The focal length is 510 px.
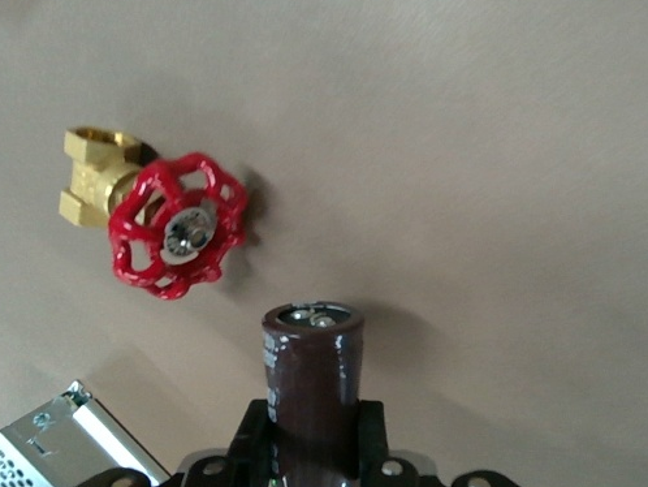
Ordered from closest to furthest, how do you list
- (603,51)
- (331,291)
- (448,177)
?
(603,51), (448,177), (331,291)

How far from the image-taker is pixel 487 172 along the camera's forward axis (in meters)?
0.16

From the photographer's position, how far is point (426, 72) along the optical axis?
0.16 meters

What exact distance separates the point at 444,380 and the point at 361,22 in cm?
12.5

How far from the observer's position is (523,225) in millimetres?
157

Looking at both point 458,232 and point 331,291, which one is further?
point 331,291

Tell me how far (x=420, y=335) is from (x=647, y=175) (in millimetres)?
87

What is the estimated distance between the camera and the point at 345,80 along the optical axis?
0.17 meters

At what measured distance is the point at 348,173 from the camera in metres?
0.17

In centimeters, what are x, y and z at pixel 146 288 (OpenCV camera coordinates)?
(-6.0, 1.5, 17.1)

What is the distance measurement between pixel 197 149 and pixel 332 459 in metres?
0.12

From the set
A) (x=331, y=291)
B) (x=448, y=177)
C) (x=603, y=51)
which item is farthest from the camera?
(x=331, y=291)

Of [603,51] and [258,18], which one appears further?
[258,18]

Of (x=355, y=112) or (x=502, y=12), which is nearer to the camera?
(x=502, y=12)

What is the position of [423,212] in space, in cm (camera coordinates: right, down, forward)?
(3.3, -1.0, 16.8)

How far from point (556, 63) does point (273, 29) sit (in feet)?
0.30

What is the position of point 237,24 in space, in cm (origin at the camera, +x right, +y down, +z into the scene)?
(-3.0, -7.6, 17.7)

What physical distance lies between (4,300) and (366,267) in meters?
0.20

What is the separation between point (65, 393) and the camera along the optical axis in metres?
0.25

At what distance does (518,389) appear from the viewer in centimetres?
17.0

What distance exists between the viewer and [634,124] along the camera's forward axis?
0.14 meters

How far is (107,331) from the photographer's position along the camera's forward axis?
238mm

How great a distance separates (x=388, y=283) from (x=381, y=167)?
0.134ft
